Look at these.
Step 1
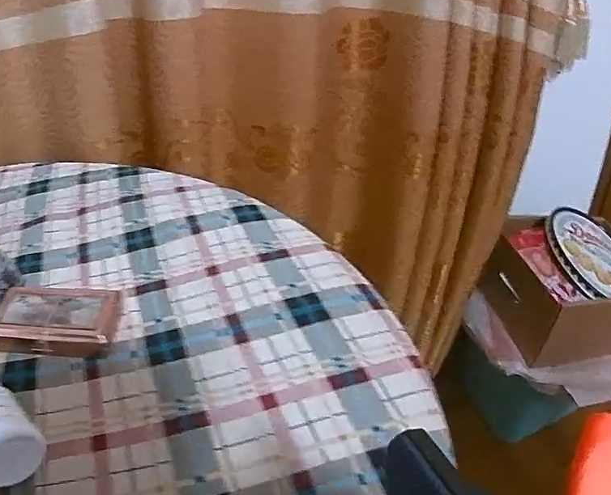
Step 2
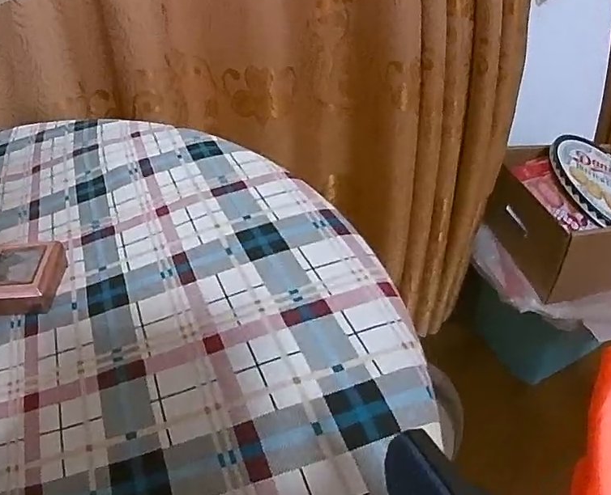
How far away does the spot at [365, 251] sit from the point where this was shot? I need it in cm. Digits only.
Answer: 24.7
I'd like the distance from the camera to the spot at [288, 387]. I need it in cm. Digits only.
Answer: 18.2
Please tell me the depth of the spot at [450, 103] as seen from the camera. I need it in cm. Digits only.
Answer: 64.1
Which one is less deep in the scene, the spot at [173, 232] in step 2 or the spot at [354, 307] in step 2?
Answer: spot at [354, 307] in step 2
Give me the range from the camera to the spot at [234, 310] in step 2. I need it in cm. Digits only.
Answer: 21.6
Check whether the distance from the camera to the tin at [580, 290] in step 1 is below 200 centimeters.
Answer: yes
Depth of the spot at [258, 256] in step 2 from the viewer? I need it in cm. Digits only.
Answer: 24.4
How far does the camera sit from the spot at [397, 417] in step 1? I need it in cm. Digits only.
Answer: 22.3
